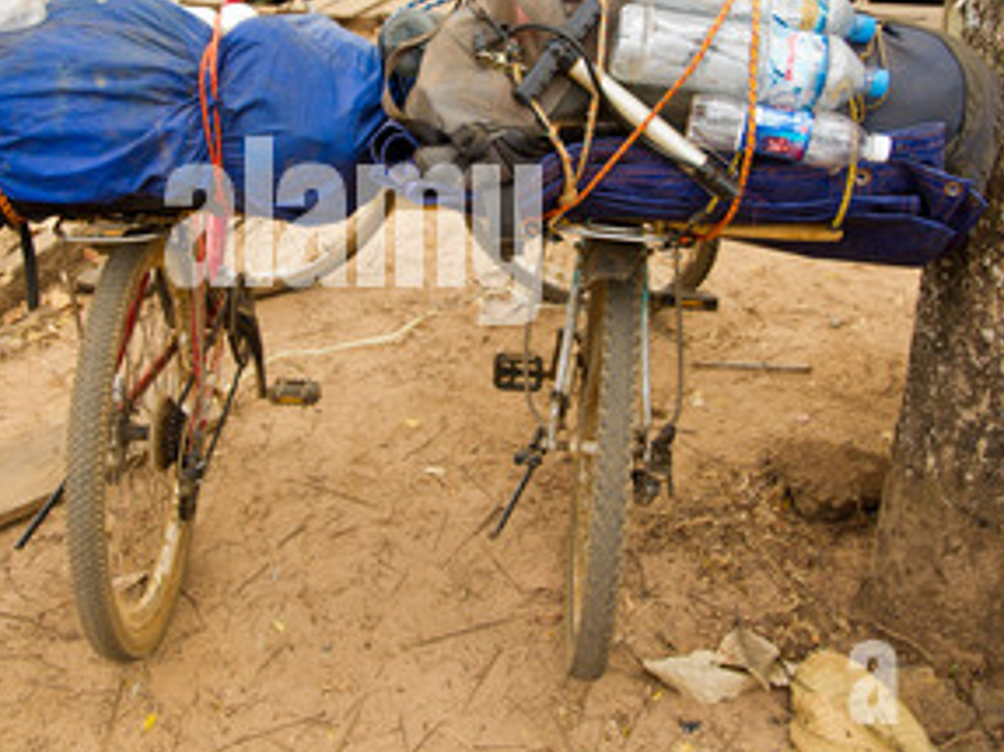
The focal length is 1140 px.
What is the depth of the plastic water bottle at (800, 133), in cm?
202.5
